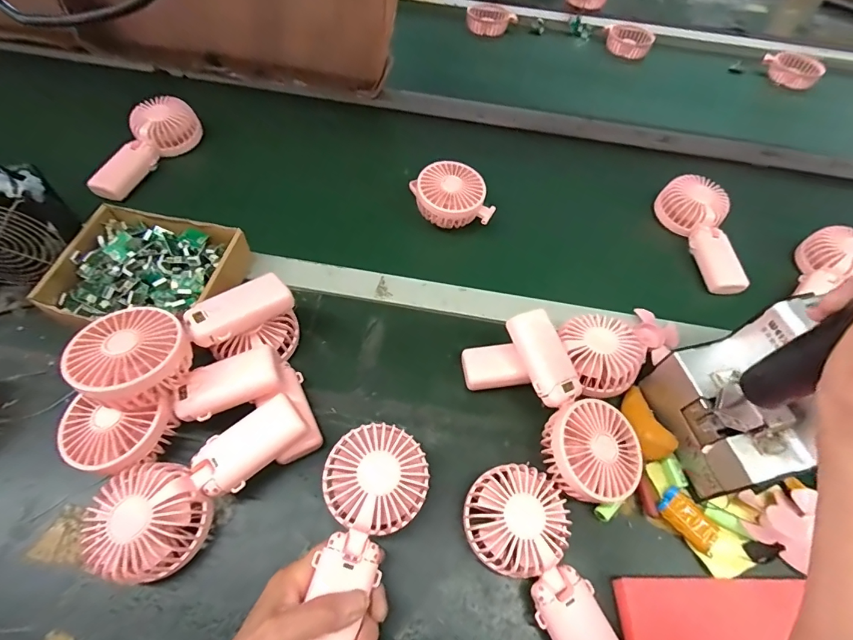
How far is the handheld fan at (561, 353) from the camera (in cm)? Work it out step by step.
Edge pixels: (462, 351), (639, 370)
Actual span ~ 18.9 cm
Apparent span = sqrt((639 - 462)**2 + (370 - 351)**2) = 178 px
Focal length ~ 430 px
Distance = focal length * actual span / apparent span = 430 * 18.9 / 178 = 45.7 cm
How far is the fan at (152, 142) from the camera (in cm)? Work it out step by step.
Edge pixels: (87, 186), (192, 108)
Actual span ~ 19.1 cm
Apparent span = sqrt((192 - 87)**2 + (186 - 108)**2) = 131 px
Distance = focal length * actual span / apparent span = 430 * 19.1 / 131 = 62.7 cm
